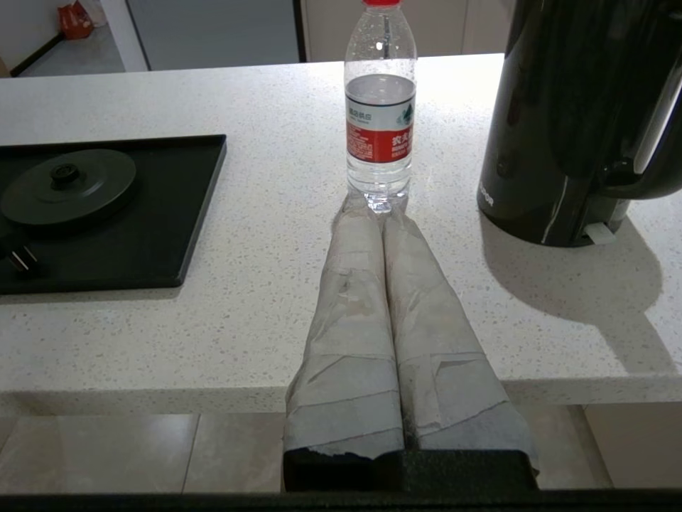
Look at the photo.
> Check which of the spot at (x=433, y=42) and the spot at (x=320, y=154) is farther from the camera.
the spot at (x=433, y=42)
> Less than 0.2 metres from the camera: is that where the bottle at (x=379, y=114) is? (Y/N)
N
> Camera distance of the spot at (x=499, y=42)?
1.64 metres
> I'd like the distance from the camera to the spot at (x=215, y=36).
1.76 metres
